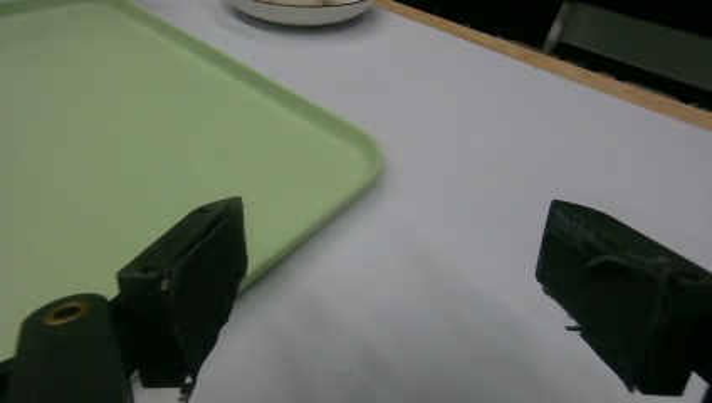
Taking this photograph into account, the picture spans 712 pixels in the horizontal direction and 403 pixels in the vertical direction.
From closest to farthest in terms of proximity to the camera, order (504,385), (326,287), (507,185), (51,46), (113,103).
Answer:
(504,385), (326,287), (507,185), (113,103), (51,46)

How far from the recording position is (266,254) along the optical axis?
0.179 metres

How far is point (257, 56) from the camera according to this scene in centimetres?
32.9

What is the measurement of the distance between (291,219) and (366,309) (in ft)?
0.211

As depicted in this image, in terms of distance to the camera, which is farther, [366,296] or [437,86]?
[437,86]

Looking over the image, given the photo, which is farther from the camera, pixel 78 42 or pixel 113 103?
pixel 78 42

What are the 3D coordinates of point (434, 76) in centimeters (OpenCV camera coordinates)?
(7.1, -11.3, 33.0)

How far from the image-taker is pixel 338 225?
20.1 cm

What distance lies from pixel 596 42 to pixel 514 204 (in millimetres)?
1610

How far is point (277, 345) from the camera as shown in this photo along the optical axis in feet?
0.503

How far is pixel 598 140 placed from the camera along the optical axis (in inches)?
11.11

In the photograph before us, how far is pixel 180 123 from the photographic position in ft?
0.814

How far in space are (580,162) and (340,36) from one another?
253 mm

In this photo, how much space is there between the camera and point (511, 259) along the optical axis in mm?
196

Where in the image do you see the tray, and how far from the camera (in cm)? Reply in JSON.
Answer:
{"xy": [126, 126], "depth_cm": 24.1}

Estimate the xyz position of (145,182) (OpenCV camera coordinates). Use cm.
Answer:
(-12.0, -1.1, 20.8)

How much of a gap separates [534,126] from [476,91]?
0.199 ft

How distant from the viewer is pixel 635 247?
0.068 meters
